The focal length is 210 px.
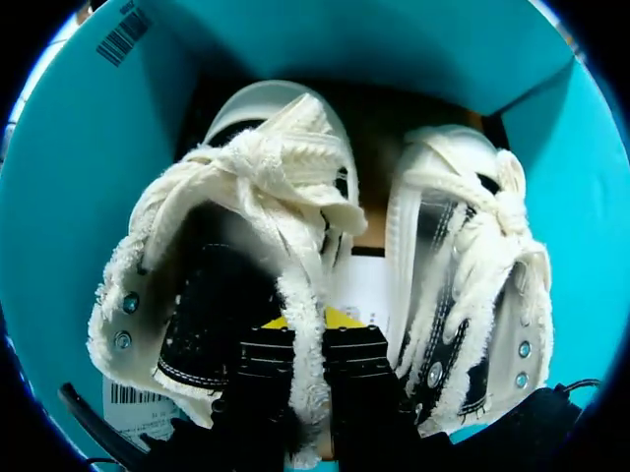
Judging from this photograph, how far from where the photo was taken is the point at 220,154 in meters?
0.060

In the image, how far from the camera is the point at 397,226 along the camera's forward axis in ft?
0.399

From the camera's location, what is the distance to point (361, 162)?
5.59 inches

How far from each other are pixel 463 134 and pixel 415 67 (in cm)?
6.9

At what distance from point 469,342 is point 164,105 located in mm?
186

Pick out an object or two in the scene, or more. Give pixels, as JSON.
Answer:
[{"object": "shoe", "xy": [226, 245]}]

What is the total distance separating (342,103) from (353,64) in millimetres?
36

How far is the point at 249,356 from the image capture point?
0.069m

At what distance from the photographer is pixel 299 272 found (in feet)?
0.248

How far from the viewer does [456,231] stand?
0.247ft

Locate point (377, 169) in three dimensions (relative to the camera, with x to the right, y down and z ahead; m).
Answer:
(0.046, -0.045, 0.141)

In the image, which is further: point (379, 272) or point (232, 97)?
point (379, 272)

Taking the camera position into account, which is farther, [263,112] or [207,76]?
[207,76]

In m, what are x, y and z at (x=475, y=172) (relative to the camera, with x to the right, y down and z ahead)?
(0.081, -0.030, 0.078)

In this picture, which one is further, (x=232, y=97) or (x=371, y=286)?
(x=371, y=286)

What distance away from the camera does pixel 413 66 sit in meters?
0.104

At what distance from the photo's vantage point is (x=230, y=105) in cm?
9.3
